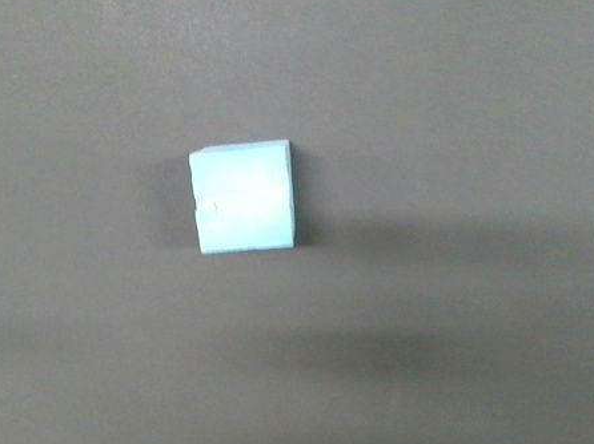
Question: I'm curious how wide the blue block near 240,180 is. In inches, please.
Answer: 2.4 in

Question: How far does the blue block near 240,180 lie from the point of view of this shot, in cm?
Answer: 31.7 cm

